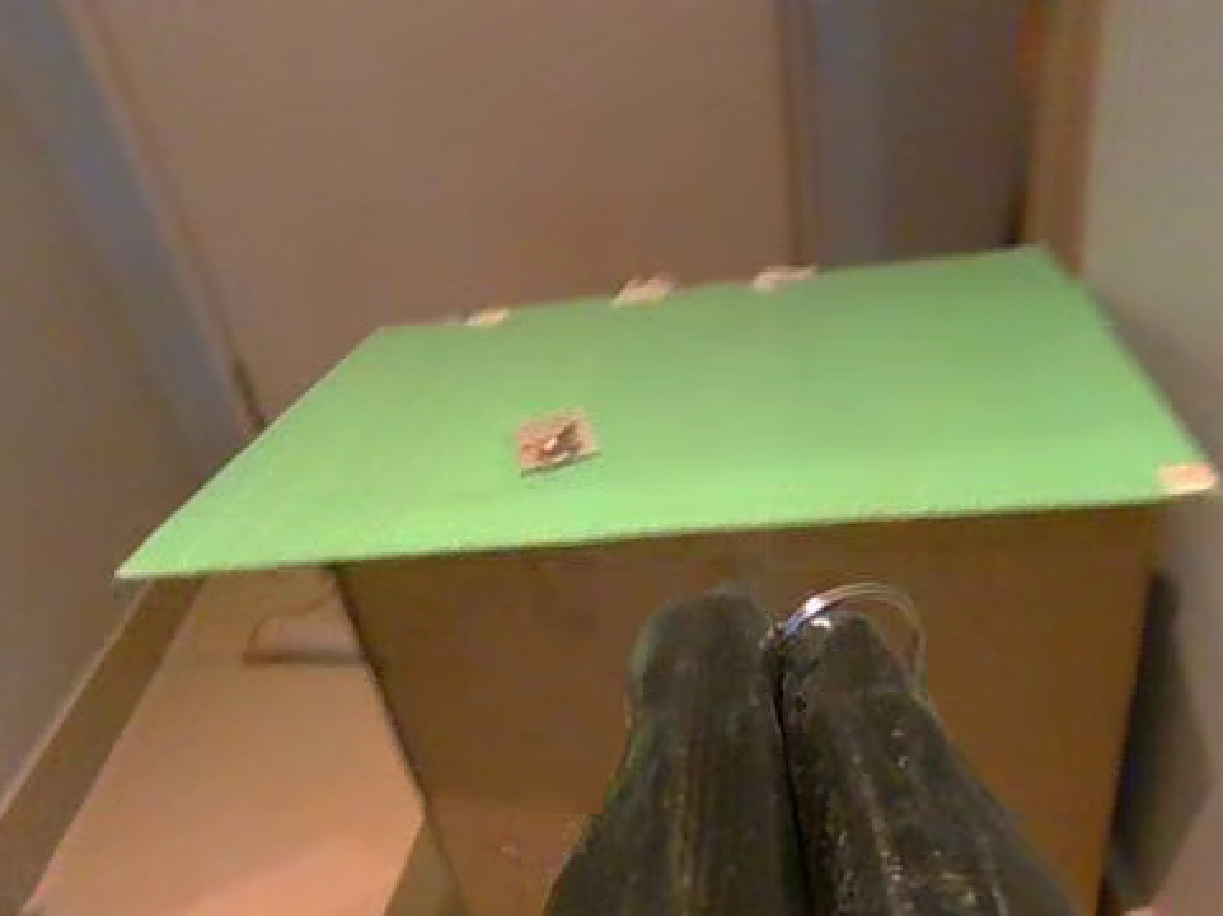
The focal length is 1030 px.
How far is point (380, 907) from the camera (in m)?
1.002
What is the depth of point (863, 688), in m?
0.077
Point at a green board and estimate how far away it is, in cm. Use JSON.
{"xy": [942, 388], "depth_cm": 64.5}
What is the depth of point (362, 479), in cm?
65.4
